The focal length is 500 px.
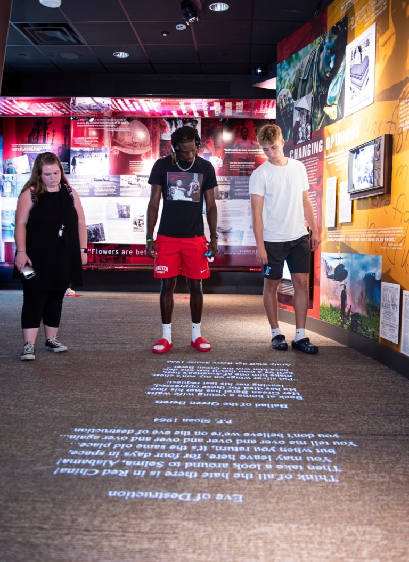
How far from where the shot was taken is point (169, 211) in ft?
10.9

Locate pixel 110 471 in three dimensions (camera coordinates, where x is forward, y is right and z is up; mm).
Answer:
(1524, -288, -583)

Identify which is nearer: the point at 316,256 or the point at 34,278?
the point at 34,278

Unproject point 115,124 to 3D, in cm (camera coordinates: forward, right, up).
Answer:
(825, -147, 259)

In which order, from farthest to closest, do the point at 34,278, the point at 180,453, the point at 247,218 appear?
the point at 247,218, the point at 34,278, the point at 180,453

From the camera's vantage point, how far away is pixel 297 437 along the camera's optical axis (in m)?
1.86

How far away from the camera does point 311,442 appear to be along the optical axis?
5.91 ft

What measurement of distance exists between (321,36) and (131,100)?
11.3ft

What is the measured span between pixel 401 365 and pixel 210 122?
243 inches

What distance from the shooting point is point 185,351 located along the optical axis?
342cm

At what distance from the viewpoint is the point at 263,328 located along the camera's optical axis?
14.8 feet

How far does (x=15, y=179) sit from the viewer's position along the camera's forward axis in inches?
332

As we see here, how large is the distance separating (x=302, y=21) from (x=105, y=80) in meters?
3.05

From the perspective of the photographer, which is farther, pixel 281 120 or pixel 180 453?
pixel 281 120

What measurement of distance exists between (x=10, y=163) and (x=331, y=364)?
7137 mm

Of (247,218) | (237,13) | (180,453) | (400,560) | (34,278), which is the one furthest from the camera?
(247,218)

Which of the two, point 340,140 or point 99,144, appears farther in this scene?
point 99,144

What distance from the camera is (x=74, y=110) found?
785 cm

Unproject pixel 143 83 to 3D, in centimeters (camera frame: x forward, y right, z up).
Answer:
(700, -86, 278)

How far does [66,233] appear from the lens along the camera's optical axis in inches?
124

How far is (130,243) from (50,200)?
5.20 m

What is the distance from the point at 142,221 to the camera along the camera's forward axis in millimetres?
8258

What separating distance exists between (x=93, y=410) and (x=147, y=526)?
98 cm
